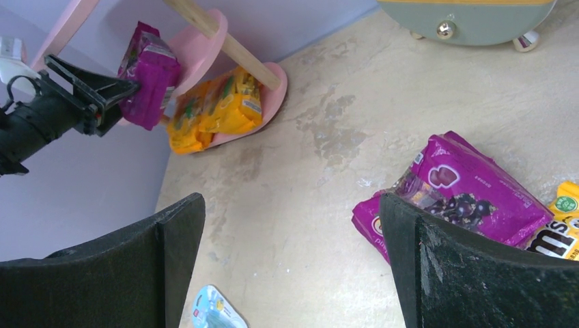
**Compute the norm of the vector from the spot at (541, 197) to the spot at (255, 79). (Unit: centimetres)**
about 49.5 cm

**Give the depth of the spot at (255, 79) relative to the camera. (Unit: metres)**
about 0.599 m

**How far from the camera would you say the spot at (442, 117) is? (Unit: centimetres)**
about 40.2 cm

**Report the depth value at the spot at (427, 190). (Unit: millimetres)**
about 309 mm

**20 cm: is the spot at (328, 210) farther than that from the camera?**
yes

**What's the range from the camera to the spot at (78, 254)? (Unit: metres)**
about 0.073 m

